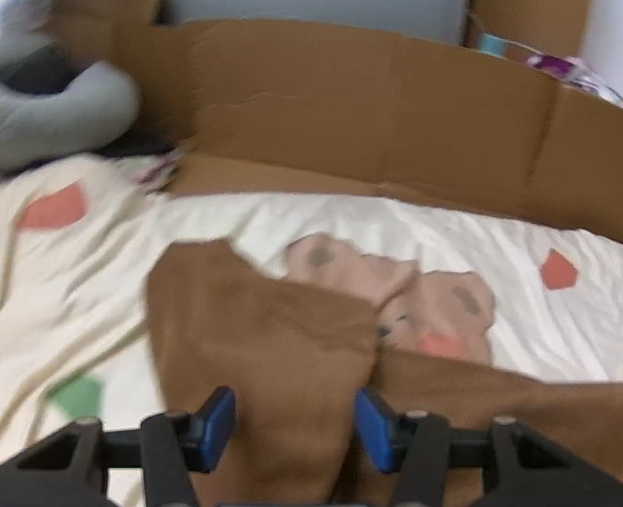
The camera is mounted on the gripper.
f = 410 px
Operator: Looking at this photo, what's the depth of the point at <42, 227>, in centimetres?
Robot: 32.6 centimetres.
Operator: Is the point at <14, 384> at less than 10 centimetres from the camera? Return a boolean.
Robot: False
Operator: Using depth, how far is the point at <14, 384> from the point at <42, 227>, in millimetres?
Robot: 162 millimetres.
